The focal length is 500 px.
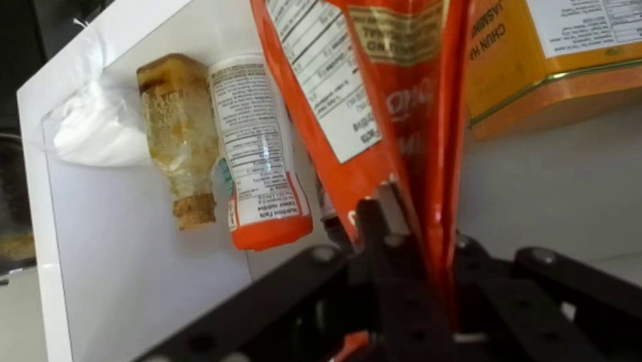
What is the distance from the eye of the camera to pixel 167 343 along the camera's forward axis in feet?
0.302

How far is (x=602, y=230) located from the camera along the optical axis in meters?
0.337

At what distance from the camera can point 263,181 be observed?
1.171 ft

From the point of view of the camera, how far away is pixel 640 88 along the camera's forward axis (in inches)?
10.44

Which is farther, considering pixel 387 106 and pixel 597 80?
pixel 597 80

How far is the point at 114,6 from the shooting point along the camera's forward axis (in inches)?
13.07

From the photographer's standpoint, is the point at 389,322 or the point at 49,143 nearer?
the point at 389,322

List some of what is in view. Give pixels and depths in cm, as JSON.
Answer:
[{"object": "jar", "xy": [259, 151], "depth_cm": 36.0}, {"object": "yellow tin", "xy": [553, 41], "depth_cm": 25.5}]

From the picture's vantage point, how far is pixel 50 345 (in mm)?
393

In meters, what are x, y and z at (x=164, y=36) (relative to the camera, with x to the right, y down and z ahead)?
(-0.102, -0.094, 0.318)

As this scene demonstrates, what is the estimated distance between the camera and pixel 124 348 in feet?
1.326

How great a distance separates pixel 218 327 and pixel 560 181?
0.317 m

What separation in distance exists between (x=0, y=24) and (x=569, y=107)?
0.481m

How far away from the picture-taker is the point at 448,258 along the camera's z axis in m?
0.123

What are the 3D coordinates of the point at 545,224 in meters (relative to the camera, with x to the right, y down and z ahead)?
(0.157, 0.030, 0.358)

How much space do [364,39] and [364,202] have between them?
0.052m

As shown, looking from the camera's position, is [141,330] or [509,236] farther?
[141,330]

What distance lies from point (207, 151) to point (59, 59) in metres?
0.147
